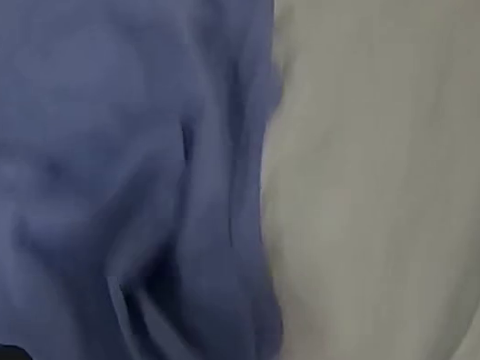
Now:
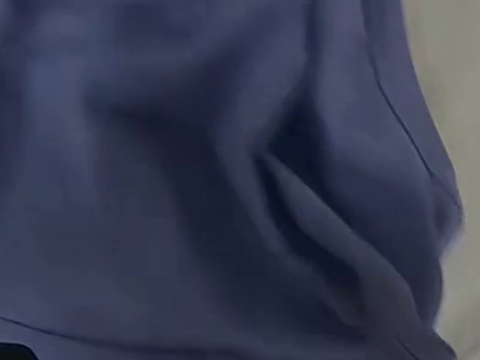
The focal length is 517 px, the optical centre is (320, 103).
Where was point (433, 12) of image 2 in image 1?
[284, 178]
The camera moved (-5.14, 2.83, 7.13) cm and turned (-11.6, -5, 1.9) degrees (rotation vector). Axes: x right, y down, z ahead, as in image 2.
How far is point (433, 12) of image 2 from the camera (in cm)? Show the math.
Match in image 1: (284, 178)
Lens distortion: small
Corrected for the turn = (284, 178) rotated by (11.6, 5, -1.9) degrees = (330, 73)
Parallax in x = 330 − 433 = -103 px
Pixels from centre = 330 − 320 = 10 px
Depth = (focal length × move right − pixels from centre × move ahead) / parallax = (517 × (-5.14) − 10 × 7.13) / (-103) = (-2657.38 − 71.3) / (-103) = -2728.68 / (-103) = 26.5 cm
